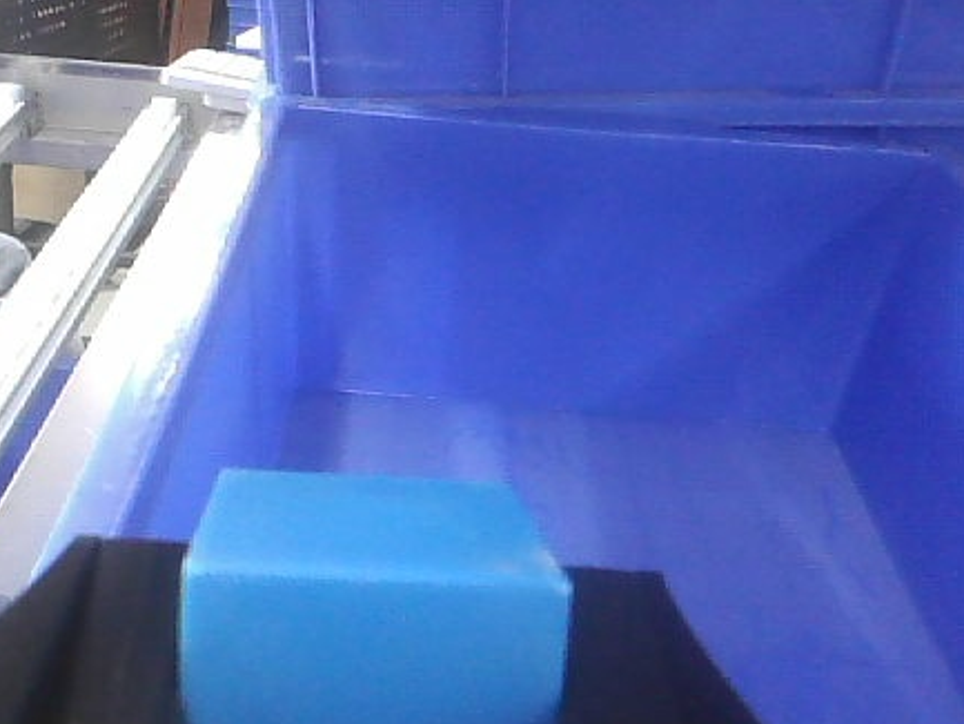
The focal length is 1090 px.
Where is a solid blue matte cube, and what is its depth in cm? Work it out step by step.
Position in the image: (377, 622)
Edge pixels: (186, 693), (558, 700)
Apparent size = √((558 − 186)² + (700 − 693)²) = 372 px
Real size ≈ 3.2 cm
Distance from the camera = focal length × real size ÷ apparent size = 1090 × 3.2 ÷ 372 = 9.4 cm
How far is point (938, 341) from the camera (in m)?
0.52
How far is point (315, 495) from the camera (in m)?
0.12
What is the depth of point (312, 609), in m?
0.09
